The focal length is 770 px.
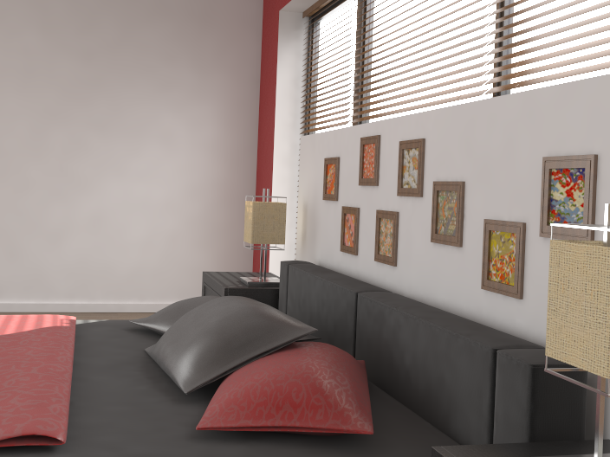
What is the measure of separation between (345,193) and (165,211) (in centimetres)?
233

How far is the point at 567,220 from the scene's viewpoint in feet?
6.12

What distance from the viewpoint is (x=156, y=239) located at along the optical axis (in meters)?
5.42

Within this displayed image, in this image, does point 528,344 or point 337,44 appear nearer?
point 528,344

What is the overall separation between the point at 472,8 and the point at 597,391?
208 centimetres

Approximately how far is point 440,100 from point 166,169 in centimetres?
272

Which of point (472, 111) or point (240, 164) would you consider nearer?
point (472, 111)

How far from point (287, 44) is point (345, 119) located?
3.07 ft

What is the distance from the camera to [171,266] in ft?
17.9

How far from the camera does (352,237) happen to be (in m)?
3.30

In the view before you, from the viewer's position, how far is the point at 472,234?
90.8 inches

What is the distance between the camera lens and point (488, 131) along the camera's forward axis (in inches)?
87.7

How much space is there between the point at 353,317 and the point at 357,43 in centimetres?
187

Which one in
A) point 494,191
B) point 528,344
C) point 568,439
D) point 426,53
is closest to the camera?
point 568,439

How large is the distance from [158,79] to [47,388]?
3637mm

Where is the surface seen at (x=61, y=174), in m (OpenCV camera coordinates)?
(-1.68, -0.37, 5.21)

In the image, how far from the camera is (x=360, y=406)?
6.30 feet

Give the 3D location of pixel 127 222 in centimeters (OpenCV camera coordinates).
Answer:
(-125, -5, 536)

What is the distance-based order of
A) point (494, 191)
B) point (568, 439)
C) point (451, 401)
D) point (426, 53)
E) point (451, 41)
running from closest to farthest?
point (568, 439) → point (451, 401) → point (494, 191) → point (451, 41) → point (426, 53)

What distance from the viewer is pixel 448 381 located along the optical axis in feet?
6.66

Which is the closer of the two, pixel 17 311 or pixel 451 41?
pixel 451 41

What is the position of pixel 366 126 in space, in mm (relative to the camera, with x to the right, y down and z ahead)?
(254, -420, 3165)

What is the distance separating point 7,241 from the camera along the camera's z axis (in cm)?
514
